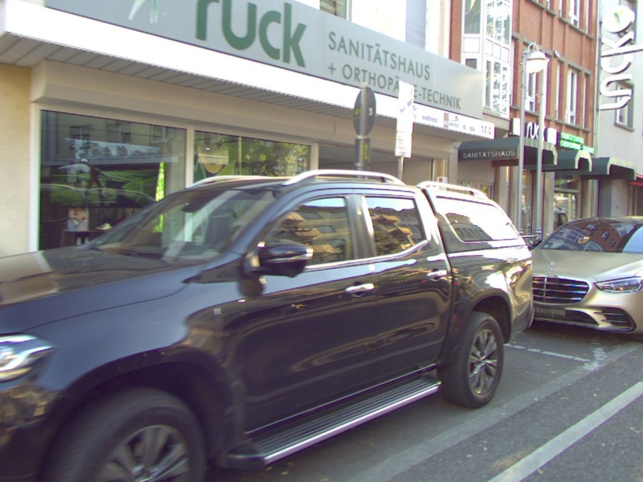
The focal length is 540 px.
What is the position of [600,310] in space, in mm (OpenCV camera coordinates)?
(3260, 774, 6945)

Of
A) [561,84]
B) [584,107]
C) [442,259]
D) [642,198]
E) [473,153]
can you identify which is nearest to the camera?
[442,259]

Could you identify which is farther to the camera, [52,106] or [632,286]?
[632,286]

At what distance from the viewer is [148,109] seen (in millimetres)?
6306

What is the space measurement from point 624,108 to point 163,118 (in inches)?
791

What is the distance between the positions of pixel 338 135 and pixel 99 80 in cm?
415

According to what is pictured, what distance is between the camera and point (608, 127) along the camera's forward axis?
19.4 metres

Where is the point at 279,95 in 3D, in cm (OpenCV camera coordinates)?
(-58, -191, 724)

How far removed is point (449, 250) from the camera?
428 centimetres

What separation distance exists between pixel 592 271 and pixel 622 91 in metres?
13.5

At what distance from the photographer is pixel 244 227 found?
2.94m

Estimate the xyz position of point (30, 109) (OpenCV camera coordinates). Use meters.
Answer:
(-3.26, -1.41, 5.62)

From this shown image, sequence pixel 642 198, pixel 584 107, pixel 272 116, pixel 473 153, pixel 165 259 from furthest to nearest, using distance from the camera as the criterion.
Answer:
pixel 642 198 → pixel 584 107 → pixel 473 153 → pixel 272 116 → pixel 165 259

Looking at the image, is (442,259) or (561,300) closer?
(442,259)

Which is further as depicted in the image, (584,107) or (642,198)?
(642,198)

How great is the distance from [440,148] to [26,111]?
7.85 metres

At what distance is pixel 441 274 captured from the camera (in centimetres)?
412

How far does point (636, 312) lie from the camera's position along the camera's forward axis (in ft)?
21.9

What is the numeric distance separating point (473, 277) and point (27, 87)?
16.3 feet

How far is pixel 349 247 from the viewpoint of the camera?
141 inches

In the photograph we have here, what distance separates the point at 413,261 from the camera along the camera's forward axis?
3.82 metres

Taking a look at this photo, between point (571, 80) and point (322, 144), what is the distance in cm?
1108

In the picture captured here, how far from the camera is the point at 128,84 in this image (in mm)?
5998
